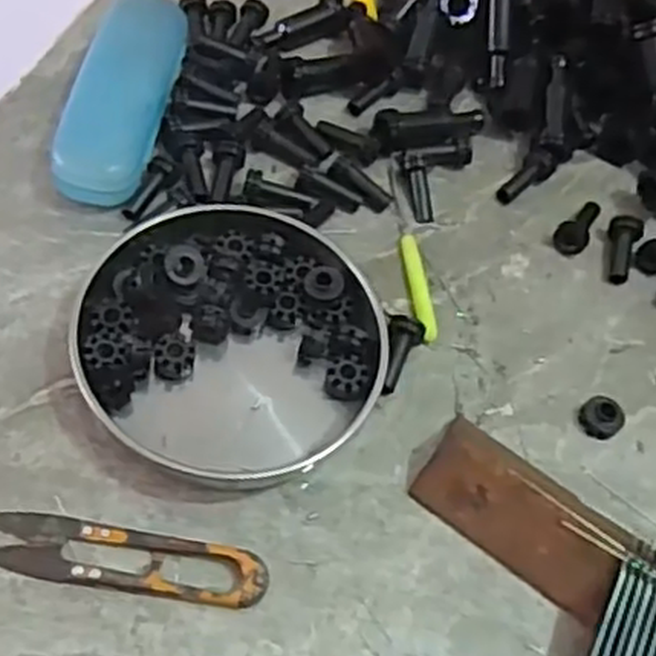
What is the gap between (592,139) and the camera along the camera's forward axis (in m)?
0.53

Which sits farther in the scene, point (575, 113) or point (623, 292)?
point (575, 113)

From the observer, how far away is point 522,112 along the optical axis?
1.656 feet

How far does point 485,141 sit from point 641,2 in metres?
0.15

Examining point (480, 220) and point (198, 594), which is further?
point (480, 220)

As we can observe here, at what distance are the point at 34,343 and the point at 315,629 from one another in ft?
0.59

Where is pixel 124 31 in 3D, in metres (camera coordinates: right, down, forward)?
(-0.114, -0.166, 0.468)

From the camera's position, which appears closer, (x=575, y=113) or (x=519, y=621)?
(x=519, y=621)

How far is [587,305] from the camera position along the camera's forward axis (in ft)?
1.55

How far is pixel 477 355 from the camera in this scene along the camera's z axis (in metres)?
0.44

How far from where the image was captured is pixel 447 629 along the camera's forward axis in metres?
0.36

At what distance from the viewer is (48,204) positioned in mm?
441

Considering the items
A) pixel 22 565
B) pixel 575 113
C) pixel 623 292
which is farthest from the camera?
pixel 575 113

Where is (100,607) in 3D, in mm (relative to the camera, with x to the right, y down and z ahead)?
(-91, 110, 341)

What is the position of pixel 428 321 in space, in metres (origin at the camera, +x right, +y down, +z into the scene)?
(0.049, -0.004, 0.439)

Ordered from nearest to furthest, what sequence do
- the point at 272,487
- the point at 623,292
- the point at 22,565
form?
the point at 22,565
the point at 272,487
the point at 623,292

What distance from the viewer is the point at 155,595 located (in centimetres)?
34.6

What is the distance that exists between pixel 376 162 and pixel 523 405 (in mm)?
165

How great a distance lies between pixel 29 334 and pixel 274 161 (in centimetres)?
16.9

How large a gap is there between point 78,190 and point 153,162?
45 mm

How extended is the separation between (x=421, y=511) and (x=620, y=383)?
12.8 cm

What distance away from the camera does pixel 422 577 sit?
376mm

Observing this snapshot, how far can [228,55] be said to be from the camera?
51.0 cm
